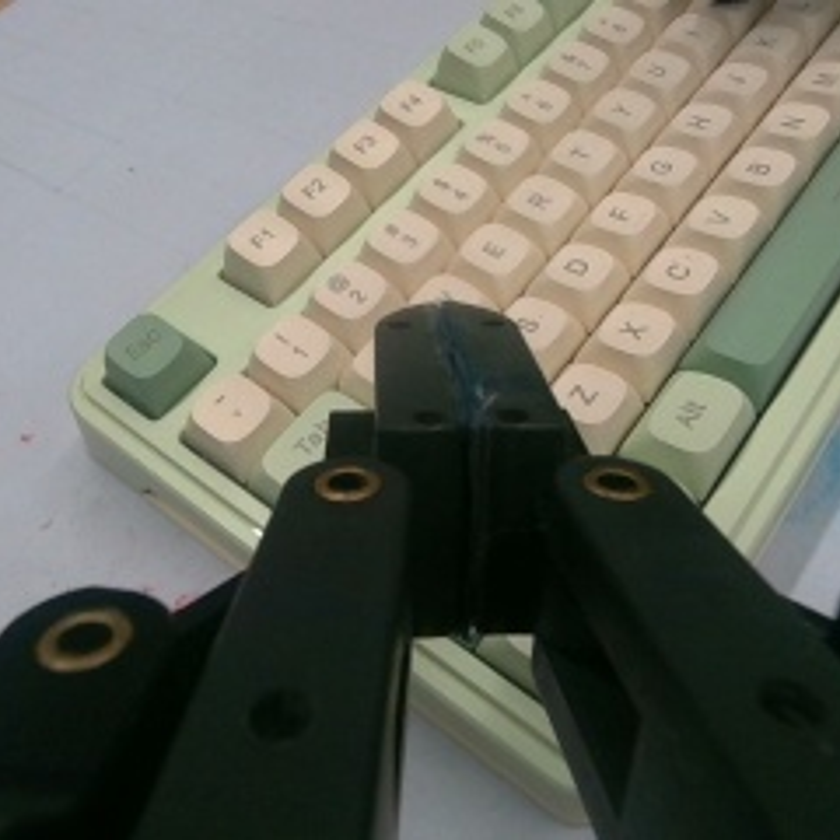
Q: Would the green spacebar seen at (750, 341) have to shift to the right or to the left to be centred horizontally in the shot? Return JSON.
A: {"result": "left"}
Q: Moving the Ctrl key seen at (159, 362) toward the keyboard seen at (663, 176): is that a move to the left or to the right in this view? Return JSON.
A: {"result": "right"}
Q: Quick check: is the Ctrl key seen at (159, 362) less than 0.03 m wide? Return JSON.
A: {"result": true}
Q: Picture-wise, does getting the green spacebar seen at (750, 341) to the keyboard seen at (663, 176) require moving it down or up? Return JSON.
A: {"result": "up"}
